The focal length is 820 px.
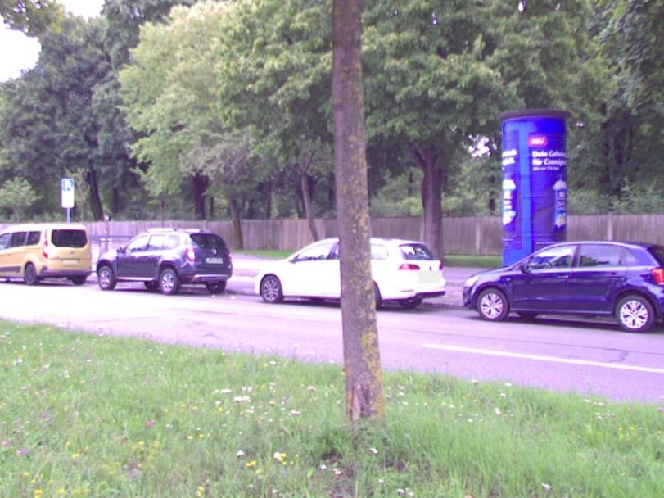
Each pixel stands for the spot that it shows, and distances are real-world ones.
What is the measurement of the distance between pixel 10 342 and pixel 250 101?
1579 cm

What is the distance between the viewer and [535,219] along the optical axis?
57.5 feet

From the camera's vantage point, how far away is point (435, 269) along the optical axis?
16686 millimetres

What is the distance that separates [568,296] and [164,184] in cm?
3039

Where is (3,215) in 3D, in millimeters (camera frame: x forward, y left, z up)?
(69598, 28225, 2817)

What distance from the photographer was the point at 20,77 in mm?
61631

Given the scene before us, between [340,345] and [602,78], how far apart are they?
17.9 metres

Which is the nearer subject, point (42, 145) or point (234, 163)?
point (234, 163)

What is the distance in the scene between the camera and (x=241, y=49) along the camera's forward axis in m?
24.8

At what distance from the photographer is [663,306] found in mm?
12834

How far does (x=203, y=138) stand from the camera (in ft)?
126

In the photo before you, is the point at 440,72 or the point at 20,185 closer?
the point at 440,72

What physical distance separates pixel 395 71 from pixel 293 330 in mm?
10533

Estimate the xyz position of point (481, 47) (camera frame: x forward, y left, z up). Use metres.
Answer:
(20.80, -3.83, 5.00)

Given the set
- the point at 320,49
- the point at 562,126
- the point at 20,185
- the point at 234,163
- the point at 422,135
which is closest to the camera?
the point at 562,126

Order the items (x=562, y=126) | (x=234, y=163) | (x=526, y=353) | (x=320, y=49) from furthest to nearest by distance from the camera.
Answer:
(x=234, y=163) > (x=320, y=49) > (x=562, y=126) > (x=526, y=353)

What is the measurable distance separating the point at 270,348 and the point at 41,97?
56.6 metres

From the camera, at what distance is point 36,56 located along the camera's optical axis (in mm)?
61981

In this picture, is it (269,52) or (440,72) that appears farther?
(269,52)

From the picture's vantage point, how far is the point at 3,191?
6911 cm

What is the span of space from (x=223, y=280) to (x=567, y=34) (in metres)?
13.5

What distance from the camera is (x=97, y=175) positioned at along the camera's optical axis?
237ft

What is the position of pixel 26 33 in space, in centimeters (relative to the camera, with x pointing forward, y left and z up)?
(1229, 468, 320)
